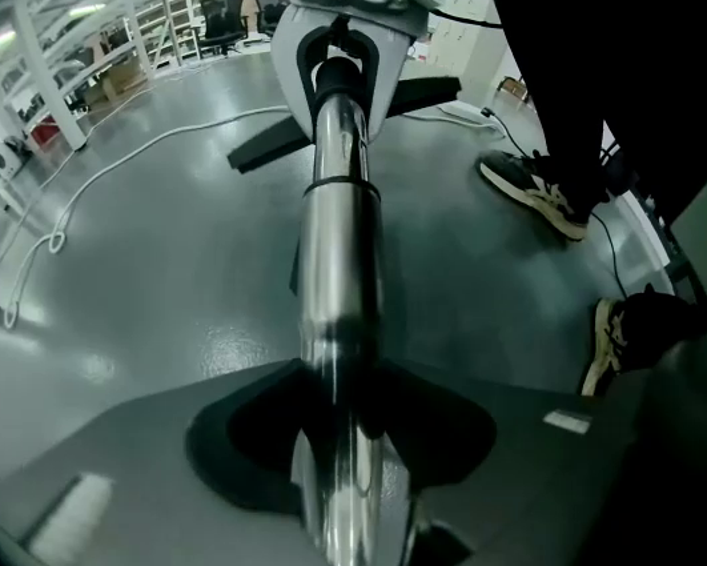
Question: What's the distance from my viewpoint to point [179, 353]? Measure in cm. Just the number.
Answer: 15.8

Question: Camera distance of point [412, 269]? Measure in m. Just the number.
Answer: 0.236

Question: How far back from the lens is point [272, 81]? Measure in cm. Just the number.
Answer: 46.8

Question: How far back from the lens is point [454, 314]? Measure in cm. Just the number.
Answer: 22.1

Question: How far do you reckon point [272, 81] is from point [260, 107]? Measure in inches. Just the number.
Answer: 10.8

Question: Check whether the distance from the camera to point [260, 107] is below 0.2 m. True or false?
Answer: False

